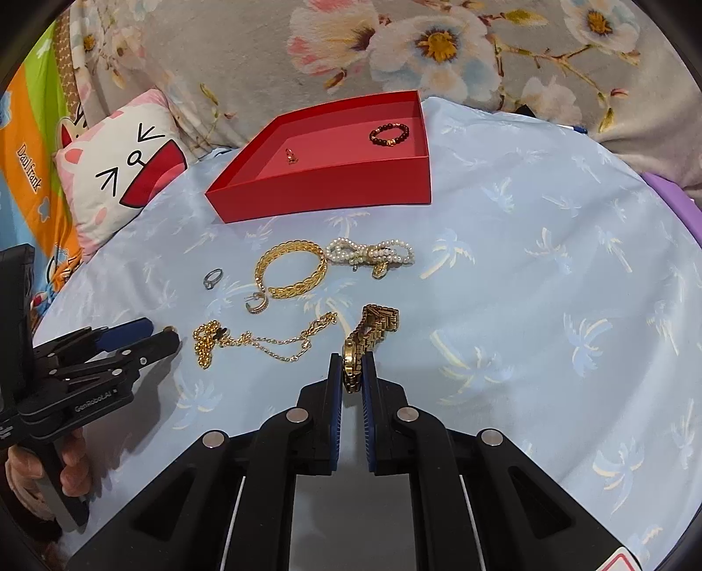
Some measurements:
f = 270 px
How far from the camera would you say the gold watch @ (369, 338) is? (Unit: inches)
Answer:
Its depth is about 6 inches.
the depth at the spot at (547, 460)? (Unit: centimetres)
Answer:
Looks like 9 centimetres.
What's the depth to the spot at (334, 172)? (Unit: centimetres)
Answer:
I'd say 22 centimetres.
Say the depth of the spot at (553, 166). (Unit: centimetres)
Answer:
The spot at (553, 166) sits about 24 centimetres away.
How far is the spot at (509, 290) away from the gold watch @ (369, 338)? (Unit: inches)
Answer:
4 inches
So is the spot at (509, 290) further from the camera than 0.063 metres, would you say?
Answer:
yes
